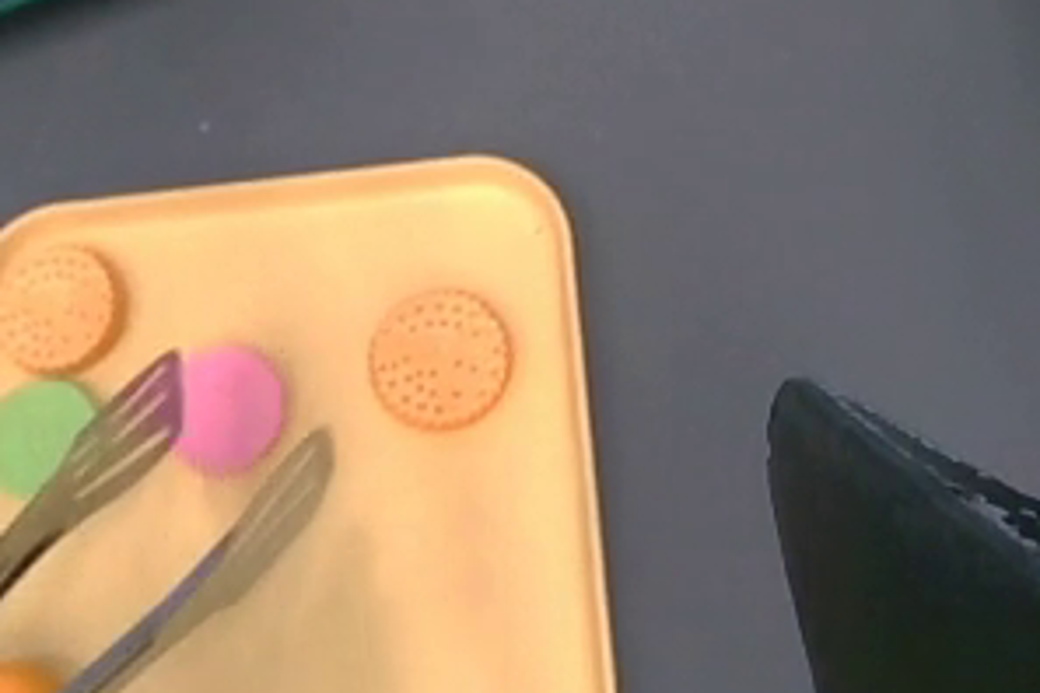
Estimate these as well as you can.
Which side of centre would the pink round at 232,390 appear on in a copy of this photo wrongly mirrored left-to-right twice, right or left?
(1) left
(2) right
Answer:
1
If the pink round at 232,390 is going to bump into the green round at 36,421 by moving sideways, it has to move which way in the picture, left or right?
(1) left
(2) right
Answer:
1
A cursor meant for the green round at 36,421 was placed on the dotted orange round at 442,344 by mistake. Which direction, as seen in this photo, corrects it: left or right?
(1) left
(2) right
Answer:
1
